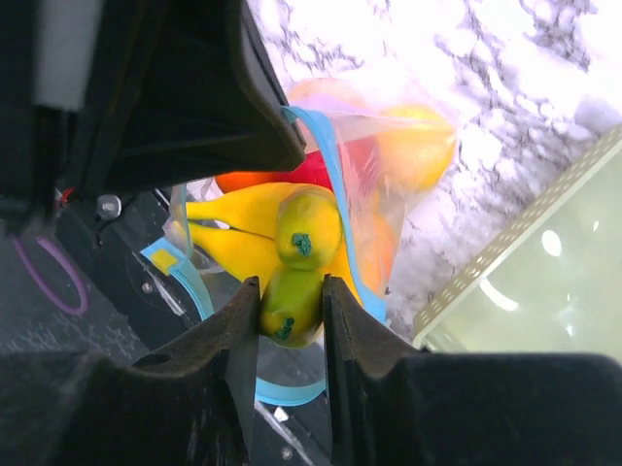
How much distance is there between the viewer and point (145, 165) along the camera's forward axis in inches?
4.73

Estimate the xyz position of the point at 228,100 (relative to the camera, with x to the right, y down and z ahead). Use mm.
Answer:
(-24, -38, 106)

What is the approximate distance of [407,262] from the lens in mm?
391

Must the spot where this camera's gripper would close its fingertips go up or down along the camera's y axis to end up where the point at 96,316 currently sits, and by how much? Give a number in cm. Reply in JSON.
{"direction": "down", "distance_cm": 7.5}

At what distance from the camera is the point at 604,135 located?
0.352m

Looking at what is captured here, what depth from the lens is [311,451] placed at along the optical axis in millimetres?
413

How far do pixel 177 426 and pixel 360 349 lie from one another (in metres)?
0.038

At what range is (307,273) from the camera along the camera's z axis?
0.137m

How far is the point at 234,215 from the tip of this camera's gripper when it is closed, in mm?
76

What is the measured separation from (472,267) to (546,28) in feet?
0.794

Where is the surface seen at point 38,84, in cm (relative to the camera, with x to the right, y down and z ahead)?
(-4.5, -2.5, 6.2)

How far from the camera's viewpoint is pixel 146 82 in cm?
9.2

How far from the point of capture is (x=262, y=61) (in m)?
0.112

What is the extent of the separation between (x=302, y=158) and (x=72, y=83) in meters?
0.101

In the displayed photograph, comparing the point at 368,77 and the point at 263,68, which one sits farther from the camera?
the point at 368,77

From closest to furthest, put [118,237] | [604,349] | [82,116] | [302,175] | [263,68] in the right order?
[82,116]
[263,68]
[302,175]
[604,349]
[118,237]

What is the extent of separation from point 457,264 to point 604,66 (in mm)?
233

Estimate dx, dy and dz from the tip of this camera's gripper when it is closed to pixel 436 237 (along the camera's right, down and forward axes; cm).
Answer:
(13.0, -1.8, 23.6)

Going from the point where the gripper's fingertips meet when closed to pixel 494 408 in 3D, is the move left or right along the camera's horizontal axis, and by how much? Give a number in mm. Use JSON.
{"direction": "right", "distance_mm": 20}

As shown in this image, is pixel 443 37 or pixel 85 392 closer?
pixel 85 392

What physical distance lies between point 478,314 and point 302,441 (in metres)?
0.233

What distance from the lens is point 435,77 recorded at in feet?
1.241

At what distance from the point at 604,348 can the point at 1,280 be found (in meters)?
0.670

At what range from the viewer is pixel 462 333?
0.386 meters

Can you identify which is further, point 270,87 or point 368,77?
point 368,77

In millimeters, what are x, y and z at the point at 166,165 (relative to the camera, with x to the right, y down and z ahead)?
(-49, -23, 125)

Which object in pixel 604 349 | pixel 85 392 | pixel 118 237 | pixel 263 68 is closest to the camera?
pixel 85 392
